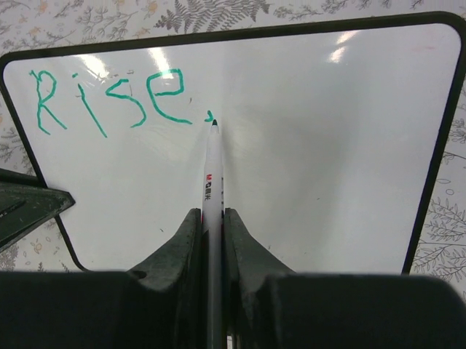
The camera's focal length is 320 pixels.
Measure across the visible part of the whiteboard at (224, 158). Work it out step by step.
Actual size ≈ 29.5 cm
Endpoints: (39, 175), (445, 140)
Apparent size = sqrt((445 - 39)^2 + (175 - 140)^2) = 408 px
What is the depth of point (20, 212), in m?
0.253
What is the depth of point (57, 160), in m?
0.250
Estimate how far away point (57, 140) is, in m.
0.240
